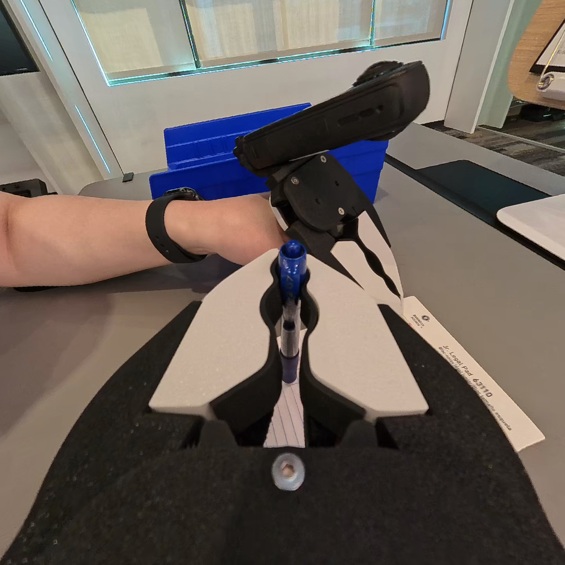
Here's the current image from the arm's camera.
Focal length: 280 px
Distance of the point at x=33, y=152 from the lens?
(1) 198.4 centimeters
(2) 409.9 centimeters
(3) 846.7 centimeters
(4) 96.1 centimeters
(1)
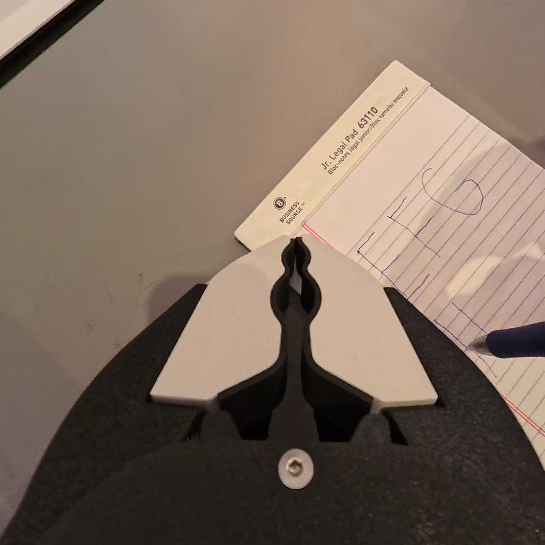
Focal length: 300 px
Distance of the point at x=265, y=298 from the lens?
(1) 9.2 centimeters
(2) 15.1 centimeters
(1)
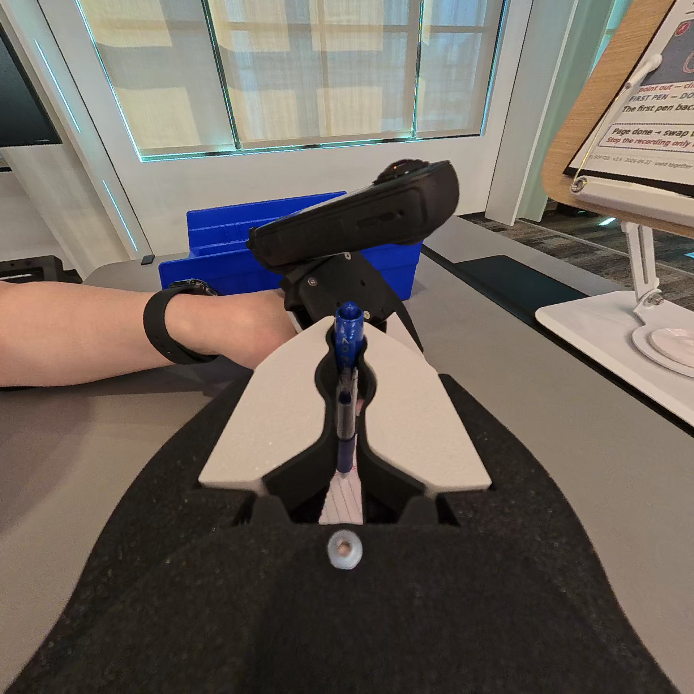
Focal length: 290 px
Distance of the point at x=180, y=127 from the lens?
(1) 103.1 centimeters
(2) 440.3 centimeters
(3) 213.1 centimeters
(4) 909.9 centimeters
(3)
